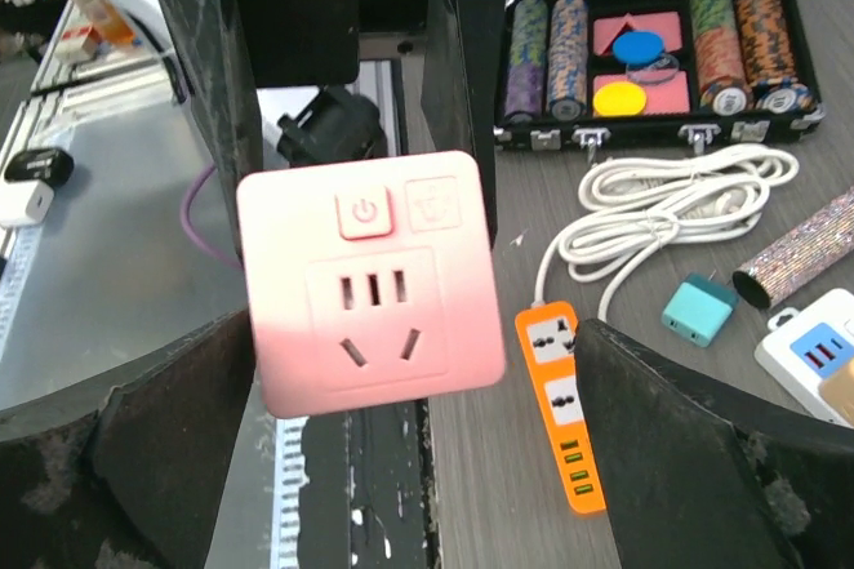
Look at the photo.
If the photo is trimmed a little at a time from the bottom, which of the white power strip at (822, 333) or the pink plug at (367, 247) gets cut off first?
The white power strip.
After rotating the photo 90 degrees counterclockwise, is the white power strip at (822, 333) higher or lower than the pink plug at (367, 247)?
Higher.
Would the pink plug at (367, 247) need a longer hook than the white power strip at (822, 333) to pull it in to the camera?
No.
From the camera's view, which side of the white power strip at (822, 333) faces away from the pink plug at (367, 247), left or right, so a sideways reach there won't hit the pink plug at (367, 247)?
Right.
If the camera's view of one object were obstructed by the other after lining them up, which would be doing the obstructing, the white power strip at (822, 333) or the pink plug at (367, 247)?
The pink plug.
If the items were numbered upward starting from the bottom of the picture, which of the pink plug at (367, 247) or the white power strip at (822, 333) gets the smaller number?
The white power strip.
